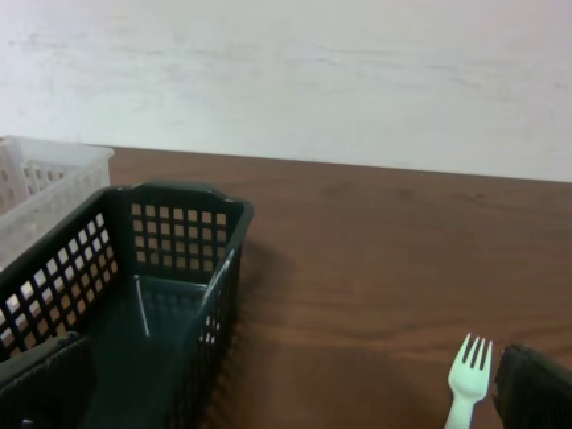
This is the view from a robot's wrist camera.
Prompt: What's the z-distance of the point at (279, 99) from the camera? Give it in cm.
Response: 58.0 centimetres

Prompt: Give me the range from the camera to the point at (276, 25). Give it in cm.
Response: 53.0 centimetres

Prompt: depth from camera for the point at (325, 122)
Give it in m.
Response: 0.588 metres

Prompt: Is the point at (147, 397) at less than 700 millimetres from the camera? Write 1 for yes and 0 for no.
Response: 1

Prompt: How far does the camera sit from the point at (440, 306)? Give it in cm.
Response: 36.4 centimetres

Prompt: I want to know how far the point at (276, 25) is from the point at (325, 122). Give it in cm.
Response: 13.8 centimetres

